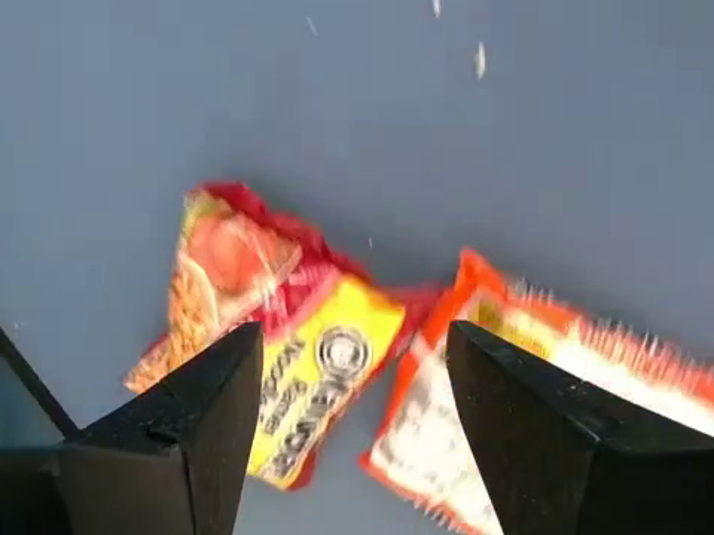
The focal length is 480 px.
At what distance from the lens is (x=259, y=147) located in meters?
0.219

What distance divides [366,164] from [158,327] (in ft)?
0.506

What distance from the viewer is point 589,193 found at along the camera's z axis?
18.8 centimetres

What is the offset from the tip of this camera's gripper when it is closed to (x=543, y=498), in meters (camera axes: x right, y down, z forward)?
(0.025, 0.016, -0.036)

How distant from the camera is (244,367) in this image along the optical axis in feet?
0.276

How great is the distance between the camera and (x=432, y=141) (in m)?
0.198

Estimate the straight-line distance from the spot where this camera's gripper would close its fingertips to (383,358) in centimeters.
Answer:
9.4

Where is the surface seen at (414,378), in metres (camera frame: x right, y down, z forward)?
(0.023, 0.046, 0.203)

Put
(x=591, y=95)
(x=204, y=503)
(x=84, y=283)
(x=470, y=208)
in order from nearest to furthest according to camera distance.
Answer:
(x=204, y=503), (x=591, y=95), (x=470, y=208), (x=84, y=283)

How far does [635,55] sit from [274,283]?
0.153 meters

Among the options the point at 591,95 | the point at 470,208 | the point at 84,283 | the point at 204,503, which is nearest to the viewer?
the point at 204,503

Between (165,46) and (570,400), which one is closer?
(570,400)

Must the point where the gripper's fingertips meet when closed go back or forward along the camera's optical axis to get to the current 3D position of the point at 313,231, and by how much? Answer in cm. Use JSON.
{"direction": "forward", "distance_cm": 9.4}

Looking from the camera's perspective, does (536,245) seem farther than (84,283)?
No

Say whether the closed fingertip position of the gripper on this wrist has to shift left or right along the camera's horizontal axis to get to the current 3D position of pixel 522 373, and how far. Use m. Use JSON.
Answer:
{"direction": "right", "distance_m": 0.024}

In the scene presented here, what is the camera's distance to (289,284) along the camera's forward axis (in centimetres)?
19.6

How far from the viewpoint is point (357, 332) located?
0.197m

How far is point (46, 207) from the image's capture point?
0.876 feet

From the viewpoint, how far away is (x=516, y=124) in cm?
18.7

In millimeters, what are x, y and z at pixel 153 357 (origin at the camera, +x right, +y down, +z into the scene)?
(-103, 46, 239)

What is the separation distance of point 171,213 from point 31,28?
0.118m

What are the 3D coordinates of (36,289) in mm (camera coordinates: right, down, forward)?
(-201, 14, 290)

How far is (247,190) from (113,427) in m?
0.158

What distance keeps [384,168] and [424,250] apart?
3.9cm

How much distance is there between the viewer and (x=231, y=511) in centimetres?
8.1

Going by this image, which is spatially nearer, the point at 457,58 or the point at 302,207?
the point at 457,58

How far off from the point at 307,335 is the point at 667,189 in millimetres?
144
